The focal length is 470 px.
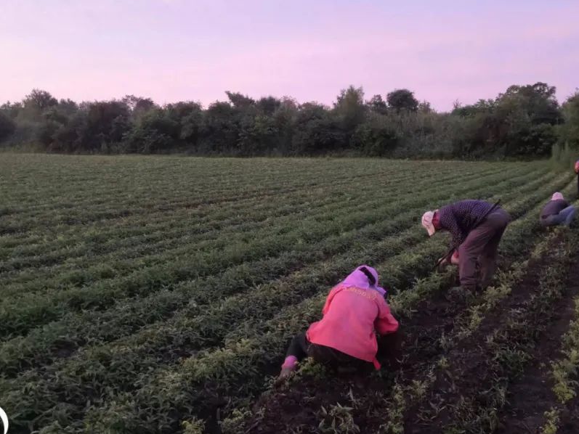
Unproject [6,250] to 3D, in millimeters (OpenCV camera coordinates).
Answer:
(-4952, 590, 8294)

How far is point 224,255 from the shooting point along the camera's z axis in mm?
7872

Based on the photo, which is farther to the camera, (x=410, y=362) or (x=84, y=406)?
(x=410, y=362)

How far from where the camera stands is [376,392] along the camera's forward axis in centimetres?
402

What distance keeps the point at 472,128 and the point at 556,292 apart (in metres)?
36.8

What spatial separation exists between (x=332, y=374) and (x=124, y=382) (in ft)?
6.08

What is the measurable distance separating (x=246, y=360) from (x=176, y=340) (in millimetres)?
836

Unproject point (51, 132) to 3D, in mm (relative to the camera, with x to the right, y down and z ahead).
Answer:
(-28054, -10021, 55646)

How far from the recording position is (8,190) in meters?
16.1

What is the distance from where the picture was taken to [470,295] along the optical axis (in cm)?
622

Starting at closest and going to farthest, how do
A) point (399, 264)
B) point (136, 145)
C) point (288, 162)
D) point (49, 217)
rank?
1. point (399, 264)
2. point (49, 217)
3. point (288, 162)
4. point (136, 145)

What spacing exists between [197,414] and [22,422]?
1279mm

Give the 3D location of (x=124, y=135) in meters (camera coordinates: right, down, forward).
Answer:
(-18.63, -9.26, 53.08)

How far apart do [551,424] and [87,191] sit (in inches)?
614

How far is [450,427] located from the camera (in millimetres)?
3513

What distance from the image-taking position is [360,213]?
467 inches

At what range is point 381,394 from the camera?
3.98m

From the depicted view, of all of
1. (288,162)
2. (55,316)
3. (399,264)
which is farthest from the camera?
(288,162)

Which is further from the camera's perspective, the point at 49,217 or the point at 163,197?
the point at 163,197

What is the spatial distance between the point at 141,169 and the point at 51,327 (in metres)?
22.2

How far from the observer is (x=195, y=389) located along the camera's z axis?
403 centimetres

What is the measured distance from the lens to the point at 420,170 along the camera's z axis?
85.0ft

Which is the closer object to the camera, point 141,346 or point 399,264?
point 141,346
